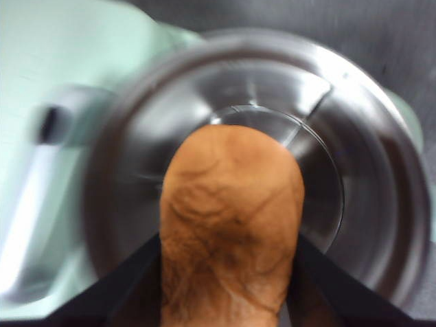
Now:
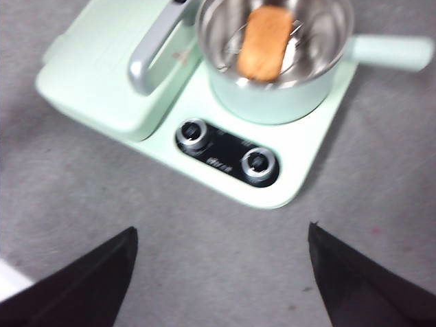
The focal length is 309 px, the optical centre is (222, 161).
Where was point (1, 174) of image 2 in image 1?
out of view
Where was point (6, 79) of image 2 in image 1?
out of view
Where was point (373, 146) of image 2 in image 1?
out of view
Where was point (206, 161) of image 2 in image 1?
out of view
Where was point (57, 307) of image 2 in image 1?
on the gripper
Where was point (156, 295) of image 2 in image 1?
out of view
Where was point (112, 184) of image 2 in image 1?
out of view
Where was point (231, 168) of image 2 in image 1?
out of view
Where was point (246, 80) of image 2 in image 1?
out of view
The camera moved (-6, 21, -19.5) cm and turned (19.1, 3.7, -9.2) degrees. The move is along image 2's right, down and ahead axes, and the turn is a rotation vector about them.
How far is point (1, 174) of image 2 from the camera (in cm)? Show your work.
Match in image 1: out of view, so can't triangulate
Depth by eye: about 45.1 cm
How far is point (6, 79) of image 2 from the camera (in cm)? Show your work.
Match in image 1: out of view, so can't triangulate
Depth by eye: about 51.1 cm
